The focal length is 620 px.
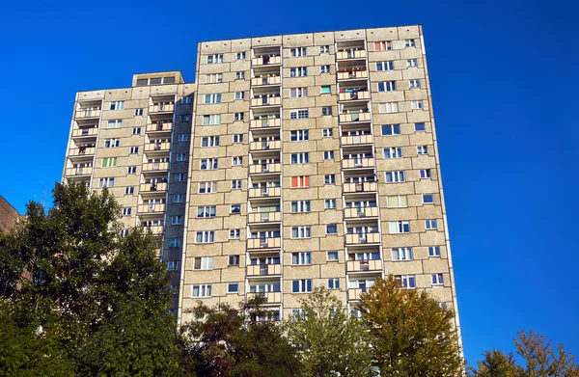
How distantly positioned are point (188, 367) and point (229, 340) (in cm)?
346

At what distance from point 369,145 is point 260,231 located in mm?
17071

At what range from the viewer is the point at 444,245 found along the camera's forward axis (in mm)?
69000

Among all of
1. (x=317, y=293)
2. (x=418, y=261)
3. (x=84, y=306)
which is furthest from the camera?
(x=418, y=261)

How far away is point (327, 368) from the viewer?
159 ft

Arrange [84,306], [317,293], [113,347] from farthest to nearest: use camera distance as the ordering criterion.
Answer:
[317,293]
[84,306]
[113,347]

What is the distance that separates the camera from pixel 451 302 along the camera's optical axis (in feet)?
216

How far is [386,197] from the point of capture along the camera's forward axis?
7275cm

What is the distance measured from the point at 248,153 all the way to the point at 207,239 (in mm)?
12293

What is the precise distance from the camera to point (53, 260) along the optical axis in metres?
46.9

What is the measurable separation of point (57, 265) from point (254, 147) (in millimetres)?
35327

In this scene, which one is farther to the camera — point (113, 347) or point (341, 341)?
point (341, 341)

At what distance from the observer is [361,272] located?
67.9 metres

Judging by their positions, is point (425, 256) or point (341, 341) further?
point (425, 256)

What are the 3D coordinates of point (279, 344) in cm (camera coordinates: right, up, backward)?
(-75, -1164, -4619)

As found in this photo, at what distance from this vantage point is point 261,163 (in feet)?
255

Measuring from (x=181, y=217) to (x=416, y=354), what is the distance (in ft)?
132

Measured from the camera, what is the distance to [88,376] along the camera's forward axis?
39094mm

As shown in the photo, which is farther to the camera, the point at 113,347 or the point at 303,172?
the point at 303,172

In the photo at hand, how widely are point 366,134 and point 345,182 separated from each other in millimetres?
7404

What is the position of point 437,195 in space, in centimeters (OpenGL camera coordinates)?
(1721, -78, -7206)

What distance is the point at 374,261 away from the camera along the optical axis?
68438mm

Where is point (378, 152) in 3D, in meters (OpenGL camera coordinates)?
(10.90, 4.36, -75.75)
